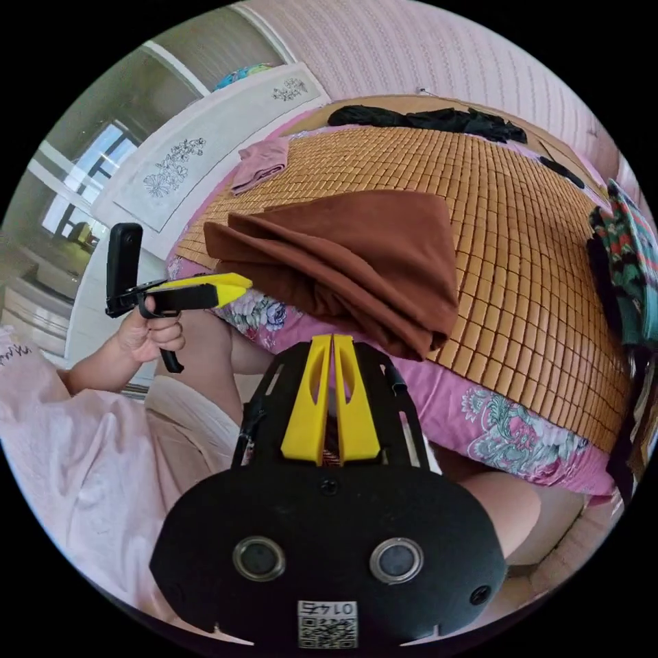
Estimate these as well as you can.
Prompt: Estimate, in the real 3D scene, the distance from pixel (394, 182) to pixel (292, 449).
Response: ~46.5 cm

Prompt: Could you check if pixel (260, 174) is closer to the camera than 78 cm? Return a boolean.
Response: True

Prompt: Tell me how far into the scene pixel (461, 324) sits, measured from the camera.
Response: ~21.4 cm

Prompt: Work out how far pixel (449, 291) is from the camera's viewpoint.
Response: ~21.4 cm

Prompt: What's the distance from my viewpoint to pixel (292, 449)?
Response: ~5.8 cm

